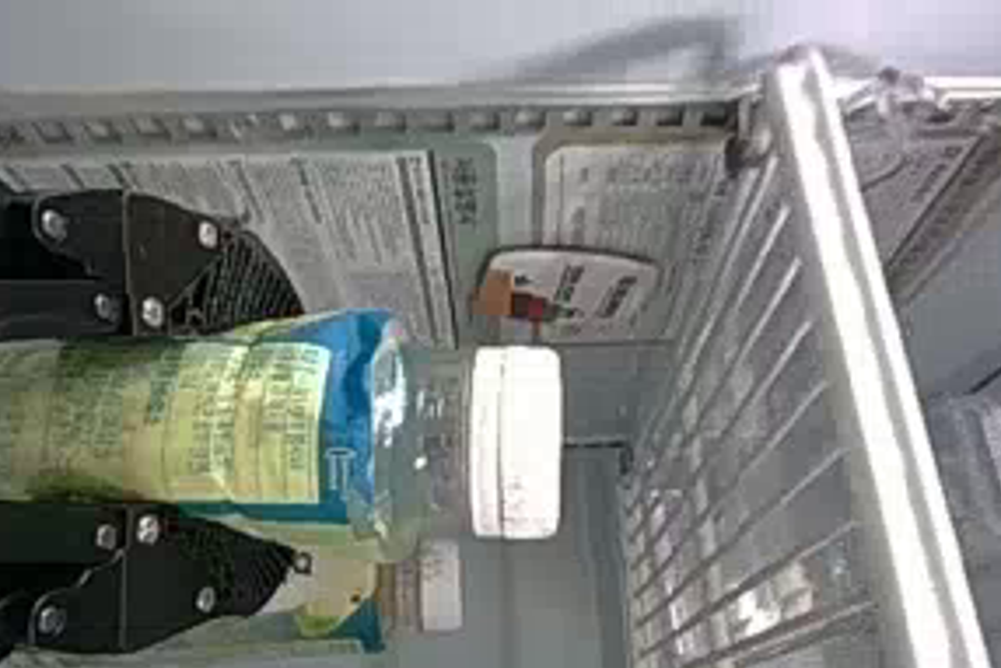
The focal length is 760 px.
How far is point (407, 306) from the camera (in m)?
0.327
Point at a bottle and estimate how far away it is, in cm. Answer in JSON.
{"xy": [351, 442], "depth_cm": 13.3}
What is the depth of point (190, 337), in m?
0.149
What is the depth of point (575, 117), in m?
0.231
